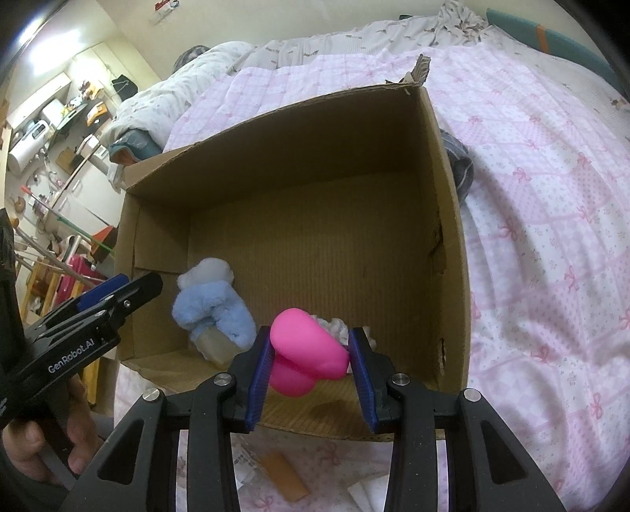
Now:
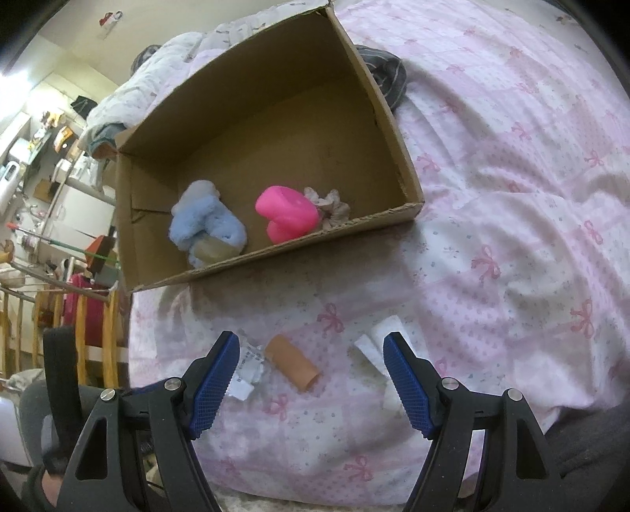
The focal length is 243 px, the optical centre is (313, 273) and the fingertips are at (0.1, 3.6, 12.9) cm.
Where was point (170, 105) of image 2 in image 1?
[195, 155]
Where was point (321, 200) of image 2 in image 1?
[349, 337]
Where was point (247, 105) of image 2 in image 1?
[284, 177]
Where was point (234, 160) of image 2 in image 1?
[256, 240]
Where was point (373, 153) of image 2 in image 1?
[417, 287]
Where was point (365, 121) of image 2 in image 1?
[416, 245]
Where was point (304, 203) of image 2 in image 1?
[327, 345]
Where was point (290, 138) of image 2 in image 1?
[325, 237]
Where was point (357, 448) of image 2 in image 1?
out of view
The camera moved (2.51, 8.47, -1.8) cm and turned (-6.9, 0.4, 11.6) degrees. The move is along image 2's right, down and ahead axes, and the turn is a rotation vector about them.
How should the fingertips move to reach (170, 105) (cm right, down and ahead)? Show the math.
Same point in image 1: (195, 155)
Lens distortion: too large to triangulate
Estimated depth ≈ 17.4 cm
Right of the camera ≈ -14.8 cm
Down from the camera ≈ -17.4 cm
From the fingertips = (right, down, depth) − fingertips = (-14.8, -17.4, 17.4) − (0.1, 3.6, 12.9) = (-14.9, -21.0, 4.5) cm
Between the fingers? no
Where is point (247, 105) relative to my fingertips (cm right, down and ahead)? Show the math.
Same point in image 1: (284, 177)
Lens distortion: too large to triangulate
Estimated depth ≈ 22.0 cm
Right of the camera ≈ -7.5 cm
Down from the camera ≈ -19.0 cm
From the fingertips = (right, down, depth) − fingertips = (-7.5, -19.0, 22.0) − (0.1, 3.6, 12.9) = (-7.6, -22.6, 9.1) cm
Between the fingers? no
